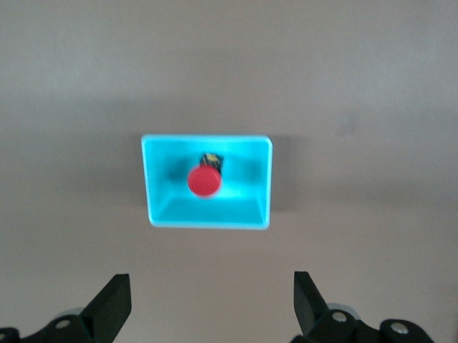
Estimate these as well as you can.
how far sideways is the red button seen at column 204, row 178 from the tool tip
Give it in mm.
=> 19 left
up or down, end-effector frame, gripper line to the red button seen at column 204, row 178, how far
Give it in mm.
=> 46 up
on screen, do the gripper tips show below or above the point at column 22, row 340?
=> above
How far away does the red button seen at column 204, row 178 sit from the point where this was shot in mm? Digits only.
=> 304
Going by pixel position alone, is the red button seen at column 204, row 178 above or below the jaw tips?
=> above
